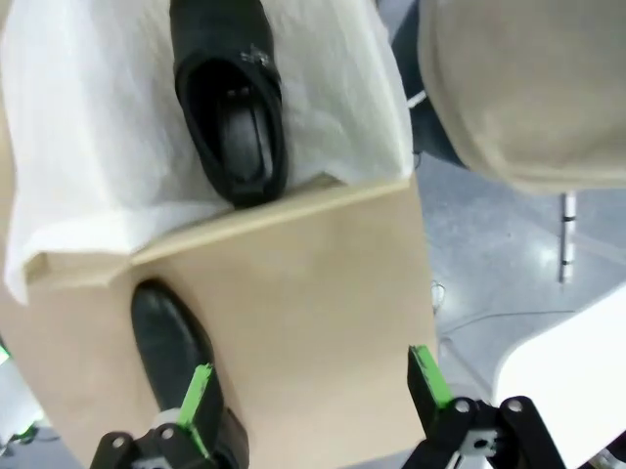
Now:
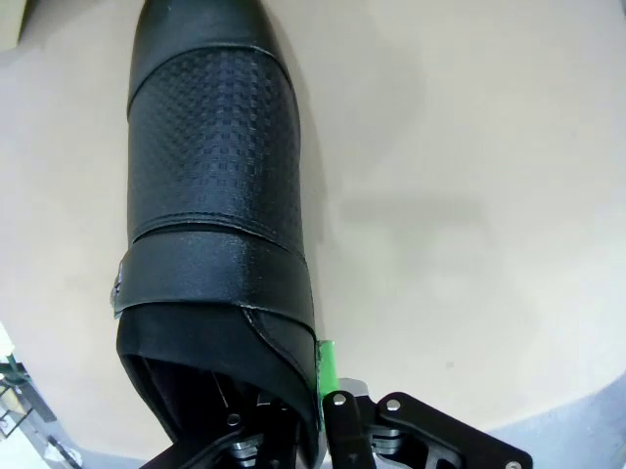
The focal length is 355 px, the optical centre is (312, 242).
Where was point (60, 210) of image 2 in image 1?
[104, 371]
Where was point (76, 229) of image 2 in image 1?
[116, 381]
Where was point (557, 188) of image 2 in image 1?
[363, 366]
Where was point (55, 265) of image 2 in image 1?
[100, 396]
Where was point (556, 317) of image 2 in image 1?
[371, 416]
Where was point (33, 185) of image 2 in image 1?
[82, 356]
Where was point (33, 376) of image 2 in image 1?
[73, 449]
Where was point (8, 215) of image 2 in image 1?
[60, 366]
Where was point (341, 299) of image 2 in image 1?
[258, 414]
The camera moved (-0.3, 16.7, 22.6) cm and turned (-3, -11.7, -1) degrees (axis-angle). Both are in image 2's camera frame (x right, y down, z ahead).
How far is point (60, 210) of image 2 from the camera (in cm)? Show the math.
In image 1: (104, 371)
Lens distortion: too large to triangulate
Depth ≈ 21.4 cm
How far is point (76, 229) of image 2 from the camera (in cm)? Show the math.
In image 1: (116, 381)
Lens distortion: too large to triangulate
Depth ≈ 21.7 cm
